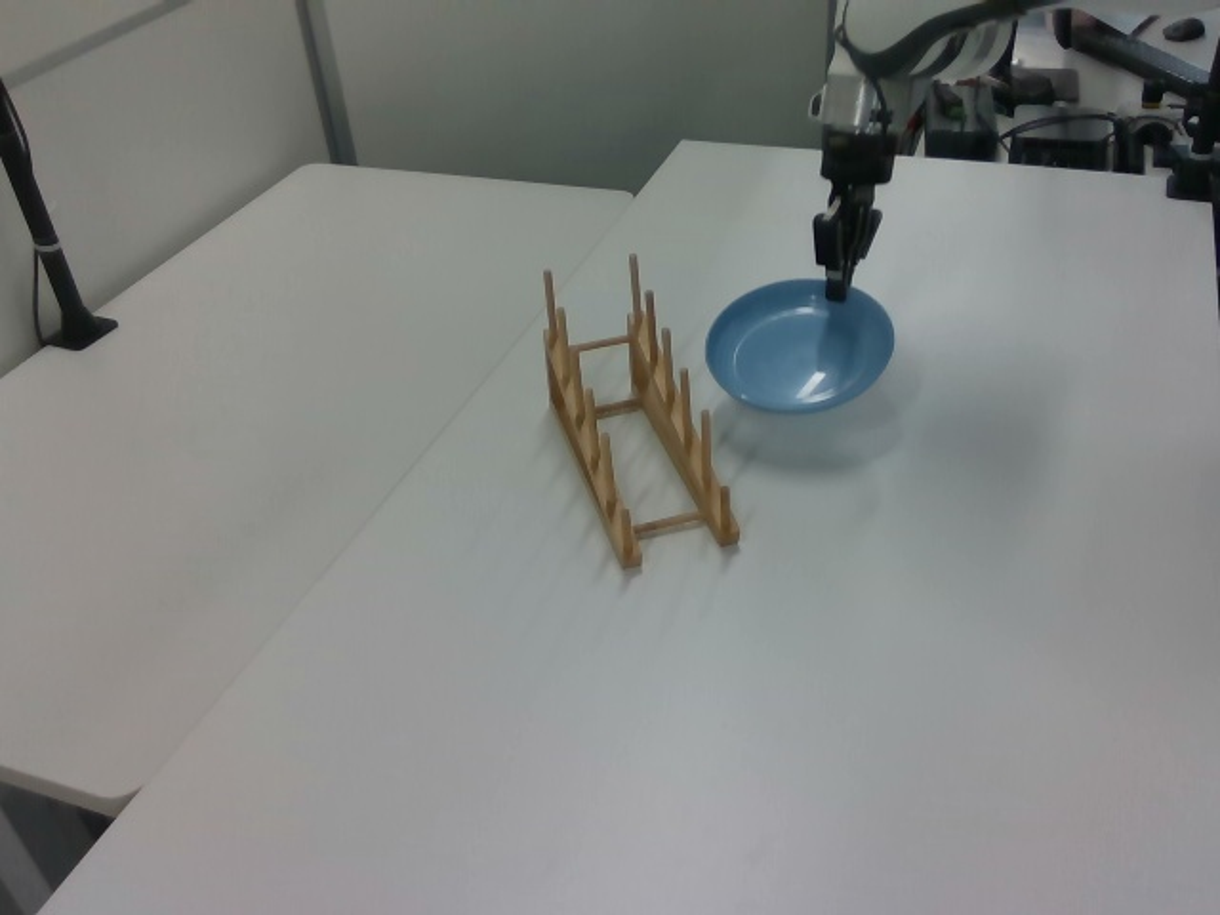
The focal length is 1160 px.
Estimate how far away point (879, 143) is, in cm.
119.4
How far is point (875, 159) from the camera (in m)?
1.199
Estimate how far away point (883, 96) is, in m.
1.171
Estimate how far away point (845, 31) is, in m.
1.072
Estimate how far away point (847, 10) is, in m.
1.066
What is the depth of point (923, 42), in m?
1.029
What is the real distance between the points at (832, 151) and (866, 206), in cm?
7.5
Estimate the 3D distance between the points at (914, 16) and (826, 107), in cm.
19.2
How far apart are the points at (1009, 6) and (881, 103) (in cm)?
21.1
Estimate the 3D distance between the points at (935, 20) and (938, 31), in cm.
1.0
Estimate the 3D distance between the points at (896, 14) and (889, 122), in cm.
16.6
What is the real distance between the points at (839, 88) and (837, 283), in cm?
20.2
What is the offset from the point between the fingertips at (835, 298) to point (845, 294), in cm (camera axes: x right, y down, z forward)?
1.0, -0.4, -0.2
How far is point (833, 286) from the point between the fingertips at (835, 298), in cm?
2.1
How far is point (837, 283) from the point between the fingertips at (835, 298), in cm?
2.7
